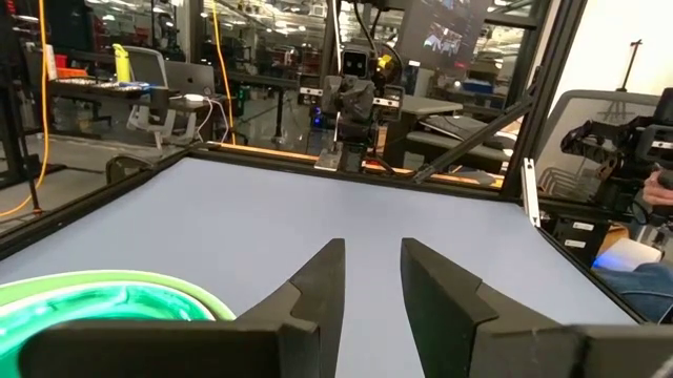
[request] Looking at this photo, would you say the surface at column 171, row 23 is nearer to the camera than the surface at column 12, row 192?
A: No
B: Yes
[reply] A
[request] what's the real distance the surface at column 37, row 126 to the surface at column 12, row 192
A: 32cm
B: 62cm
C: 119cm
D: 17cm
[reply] B
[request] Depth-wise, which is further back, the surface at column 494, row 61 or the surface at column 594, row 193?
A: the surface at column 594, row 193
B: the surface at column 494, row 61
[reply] B
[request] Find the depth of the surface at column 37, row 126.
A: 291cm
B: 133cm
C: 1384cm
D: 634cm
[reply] A
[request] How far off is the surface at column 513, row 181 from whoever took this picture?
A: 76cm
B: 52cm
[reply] A
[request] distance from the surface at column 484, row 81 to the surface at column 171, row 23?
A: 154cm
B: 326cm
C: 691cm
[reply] B
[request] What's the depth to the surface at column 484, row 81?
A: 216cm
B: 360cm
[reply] B
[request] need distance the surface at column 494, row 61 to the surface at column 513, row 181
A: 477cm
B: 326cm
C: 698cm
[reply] B
